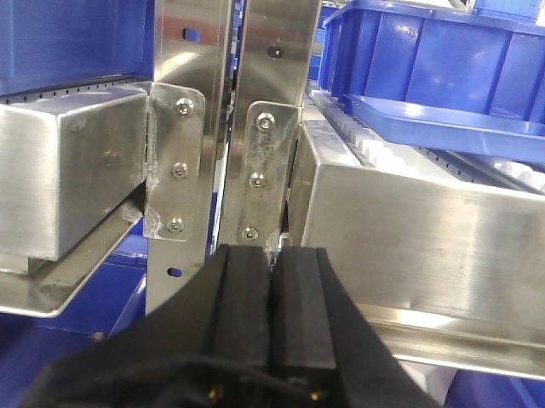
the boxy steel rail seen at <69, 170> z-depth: 20.6 centimetres
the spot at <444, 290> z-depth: 21.4 centimetres
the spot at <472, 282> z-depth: 21.2 centimetres
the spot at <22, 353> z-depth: 85.7 centimetres
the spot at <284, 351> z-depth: 7.3 centimetres
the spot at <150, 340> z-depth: 7.0 centimetres
